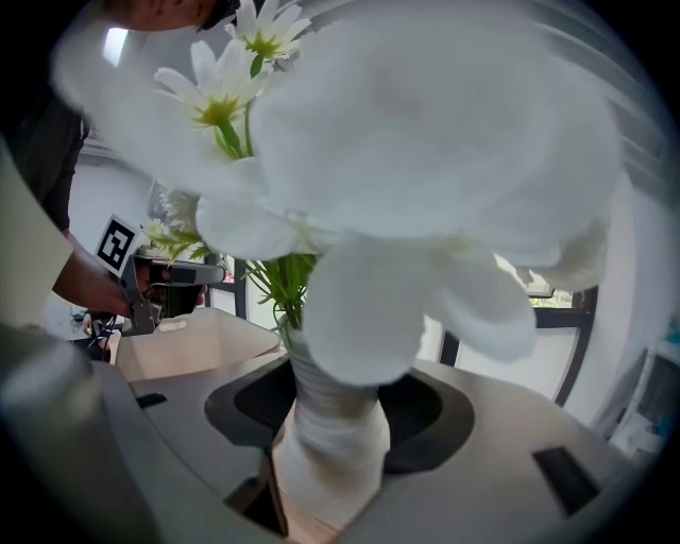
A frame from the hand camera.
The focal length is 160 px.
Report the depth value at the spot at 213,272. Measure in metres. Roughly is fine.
I'd estimate 0.20 m.
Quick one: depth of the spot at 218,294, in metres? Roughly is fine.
About 1.69 m from the camera.
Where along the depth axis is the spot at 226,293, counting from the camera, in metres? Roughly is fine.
It's roughly 1.58 m from the lens.
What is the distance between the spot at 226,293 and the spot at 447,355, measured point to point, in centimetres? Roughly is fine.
Around 203 cm.
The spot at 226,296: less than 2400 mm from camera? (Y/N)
Y
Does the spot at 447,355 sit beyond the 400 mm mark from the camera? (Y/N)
Y
